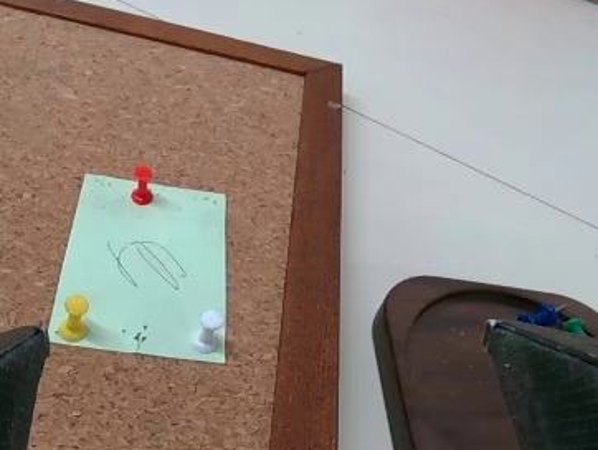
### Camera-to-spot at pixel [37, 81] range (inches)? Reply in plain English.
10.0 inches, roughly.

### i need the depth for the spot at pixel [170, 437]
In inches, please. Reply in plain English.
The camera is 6.1 inches from the spot at pixel [170, 437].

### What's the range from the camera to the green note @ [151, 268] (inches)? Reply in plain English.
Estimated at 7.6 inches.

